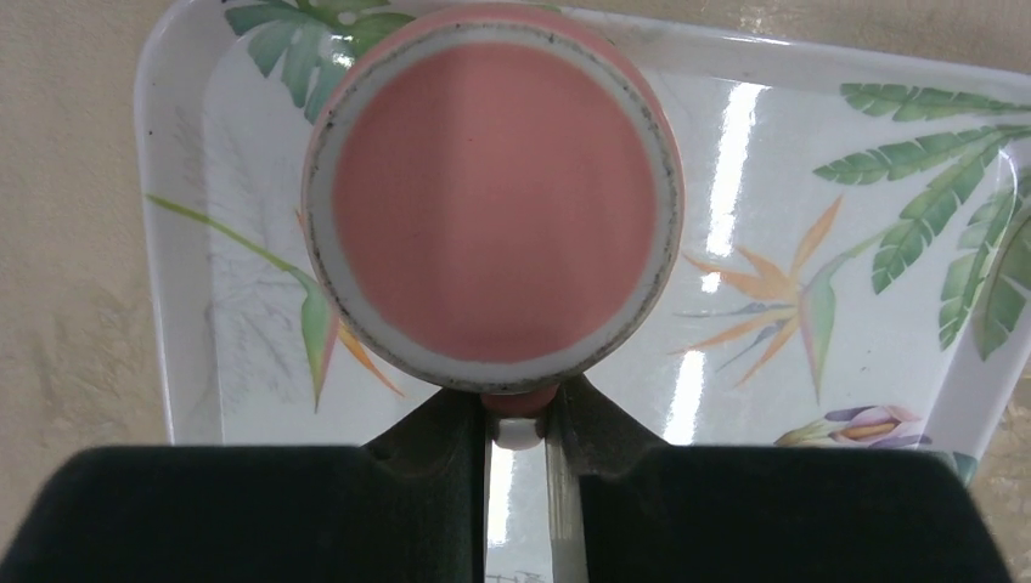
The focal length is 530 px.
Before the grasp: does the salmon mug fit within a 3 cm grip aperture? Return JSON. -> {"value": false}
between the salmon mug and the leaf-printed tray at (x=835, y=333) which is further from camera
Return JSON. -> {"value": "leaf-printed tray"}
